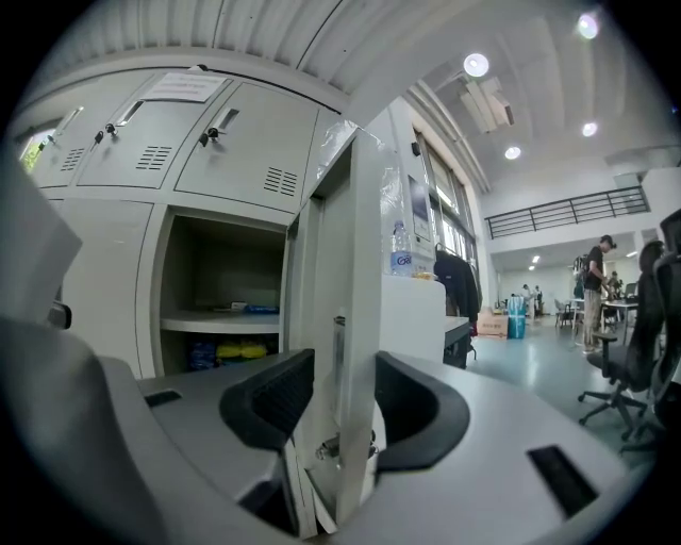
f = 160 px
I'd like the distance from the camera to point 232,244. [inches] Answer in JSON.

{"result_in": 19.6}

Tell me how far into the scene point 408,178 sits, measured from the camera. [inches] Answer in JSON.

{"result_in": 56.8}

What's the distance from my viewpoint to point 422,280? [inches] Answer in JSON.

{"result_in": 18.9}

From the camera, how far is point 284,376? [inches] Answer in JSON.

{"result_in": 2.6}

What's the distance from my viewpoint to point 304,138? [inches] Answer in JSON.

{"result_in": 13.9}

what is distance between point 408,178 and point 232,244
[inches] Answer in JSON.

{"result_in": 65.2}

